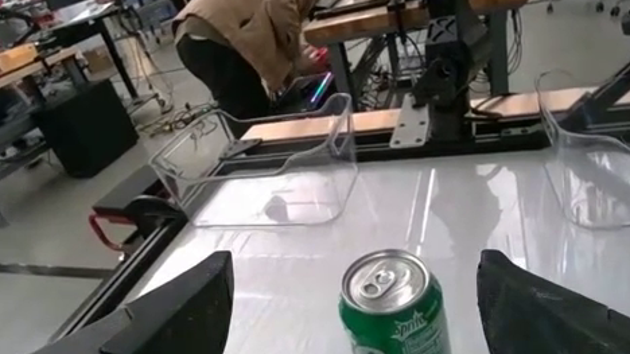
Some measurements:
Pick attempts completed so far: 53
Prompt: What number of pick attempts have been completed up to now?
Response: So far, 53 pick attempts have been completed.

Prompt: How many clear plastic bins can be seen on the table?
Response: Two clear bins

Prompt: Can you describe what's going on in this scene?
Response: A gripper's two dark fingers frame a drink on a glossy white tabletop, with clear plastic containers further back. Behind the table, someone is bending over in a workshop-like room with desks, equipment and cables on the floor.

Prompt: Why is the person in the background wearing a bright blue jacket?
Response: The person's jacket is actually tan or brown, not bright blue.

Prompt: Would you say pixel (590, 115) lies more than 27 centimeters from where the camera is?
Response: Yep.

